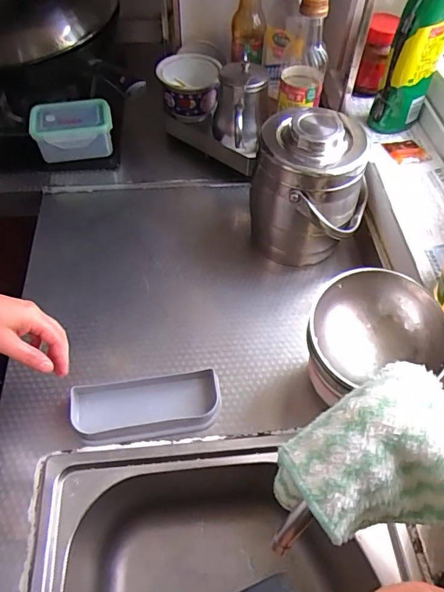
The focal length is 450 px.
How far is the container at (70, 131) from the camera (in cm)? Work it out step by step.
Opposite edges: (28, 128), (112, 128)
Real size ≈ 16.0 cm
Size in the image = 112 - 28 = 84 px
Depth = focal length * real size / size in the image = 450 * 16.0 / 84 = 85.7 cm
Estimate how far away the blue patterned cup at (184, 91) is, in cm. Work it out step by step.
Opposite edges: (188, 53), (188, 122)
Real size ≈ 13.7 cm
Size in the image = 122 - 53 = 69 px
Depth = focal length * real size / size in the image = 450 * 13.7 / 69 = 89.3 cm
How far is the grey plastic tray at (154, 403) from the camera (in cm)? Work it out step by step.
Opposite edges: (69, 418), (220, 398)
Real size ≈ 19.4 cm
Size in the image = sqrt((220 - 69)^2 + (418 - 398)^2) = 152 px
Depth = focal length * real size / size in the image = 450 * 19.4 / 152 = 57.4 cm
